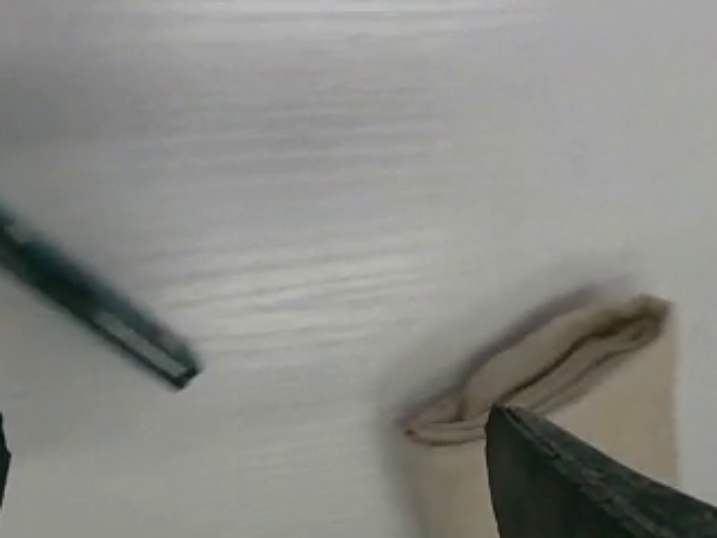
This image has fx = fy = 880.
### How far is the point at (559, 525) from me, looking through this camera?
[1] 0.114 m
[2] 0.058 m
1

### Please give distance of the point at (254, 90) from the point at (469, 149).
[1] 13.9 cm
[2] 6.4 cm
2

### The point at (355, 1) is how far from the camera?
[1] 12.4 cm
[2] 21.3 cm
2

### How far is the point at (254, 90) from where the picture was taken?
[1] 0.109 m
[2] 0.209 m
2

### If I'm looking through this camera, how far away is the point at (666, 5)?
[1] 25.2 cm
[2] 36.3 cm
1

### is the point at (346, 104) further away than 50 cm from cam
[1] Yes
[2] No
2

